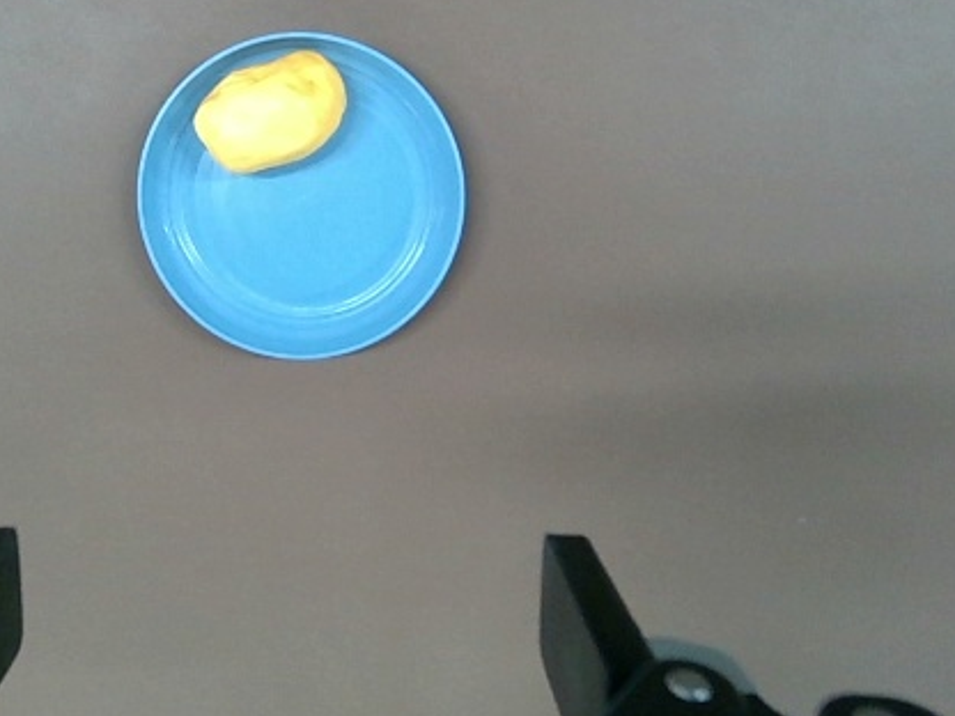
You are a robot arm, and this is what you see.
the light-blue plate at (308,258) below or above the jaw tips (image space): Above.
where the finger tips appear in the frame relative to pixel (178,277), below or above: Below.
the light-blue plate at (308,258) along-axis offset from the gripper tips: 15.7 in.
